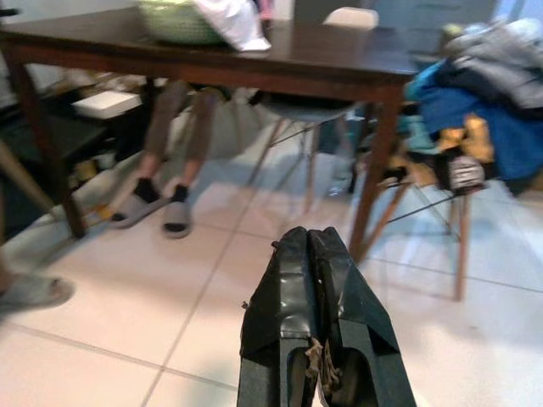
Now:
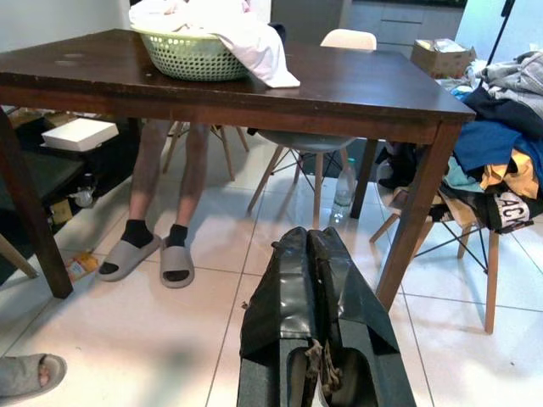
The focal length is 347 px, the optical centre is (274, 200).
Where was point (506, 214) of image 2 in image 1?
[461, 175]
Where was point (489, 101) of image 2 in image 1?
[454, 69]
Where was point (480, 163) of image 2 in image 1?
[440, 127]
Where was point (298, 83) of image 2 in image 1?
[267, 47]
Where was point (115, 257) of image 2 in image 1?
[124, 208]
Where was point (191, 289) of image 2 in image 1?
[188, 241]
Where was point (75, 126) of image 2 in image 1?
[101, 97]
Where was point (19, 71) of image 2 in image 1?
[41, 35]
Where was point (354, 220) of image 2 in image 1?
[350, 194]
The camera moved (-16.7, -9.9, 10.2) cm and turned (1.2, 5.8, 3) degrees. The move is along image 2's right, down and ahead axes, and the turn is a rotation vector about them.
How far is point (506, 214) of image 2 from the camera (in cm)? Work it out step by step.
In image 1: (461, 175)
Lens distortion: small
Corrected for the turn = (461, 175) rotated by (-1.2, -5.8, -3) degrees = (416, 175)
Parallax in x = 416 - 506 = -90 px
Pixels from centre = 416 - 274 = 142 px
Depth = (focal length * move right - pixels from centre * move ahead) / parallax = (347 * (-16.7) - 142 * 10.2) / (-90) = (-5794.9 - 1448.4) / (-90) = -7243.3 / (-90) = 80.5 cm
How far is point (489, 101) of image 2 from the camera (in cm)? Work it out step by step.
In image 1: (454, 69)
Lens distortion: small
Corrected for the turn = (454, 69) rotated by (-1.2, -5.8, -3) degrees = (404, 75)
Parallax in x = 404 - 489 = -85 px
Pixels from centre = 404 - 274 = 130 px
Depth = (focal length * move right - pixels from centre * move ahead) / parallax = (347 * (-16.7) - 130 * 10.2) / (-85) = (-5794.9 - 1326) / (-85) = -7120.9 / (-85) = 83.8 cm
